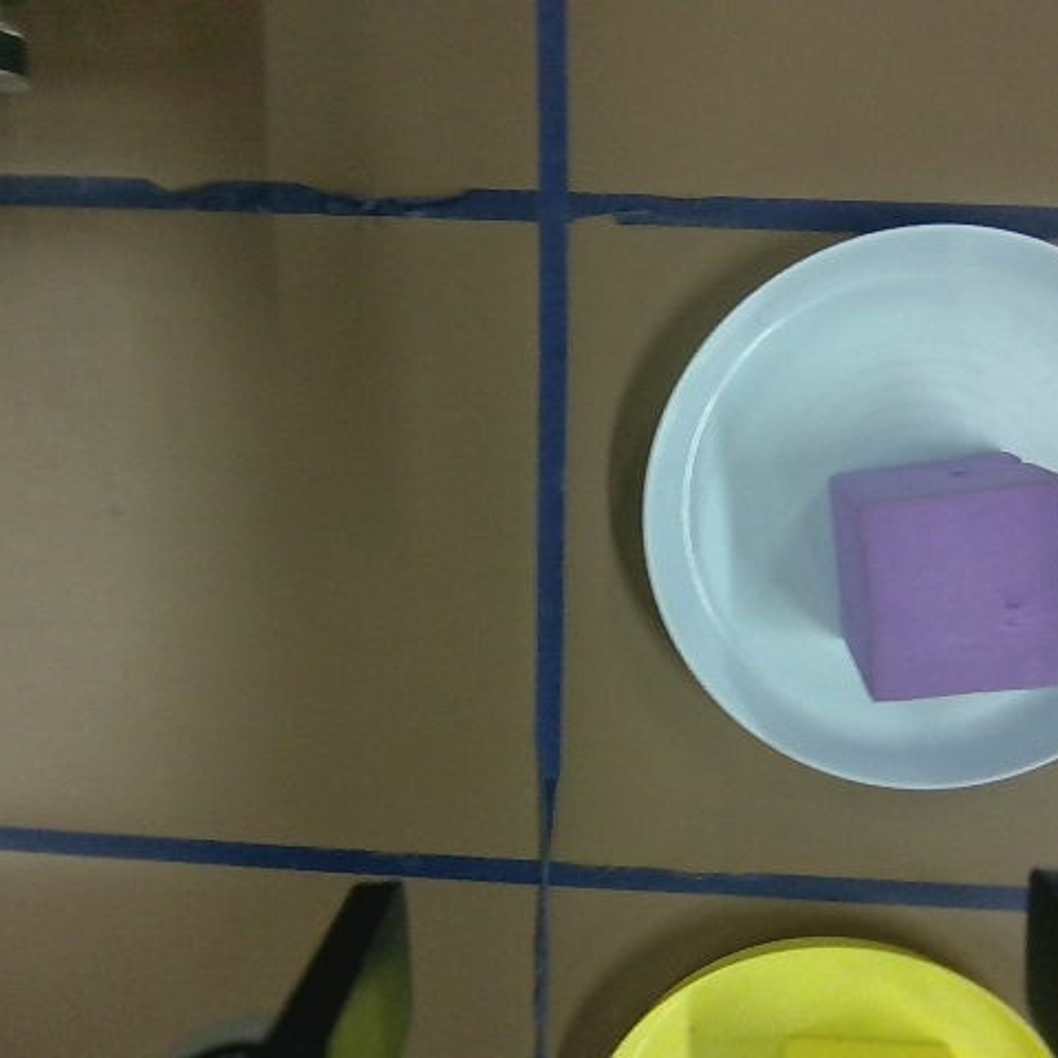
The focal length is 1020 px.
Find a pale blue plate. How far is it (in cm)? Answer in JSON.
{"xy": [807, 417], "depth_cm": 38.2}
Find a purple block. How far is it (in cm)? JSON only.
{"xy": [953, 576], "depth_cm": 33.4}
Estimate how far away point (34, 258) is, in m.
0.392
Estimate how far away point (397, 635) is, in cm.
41.5
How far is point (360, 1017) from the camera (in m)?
0.120
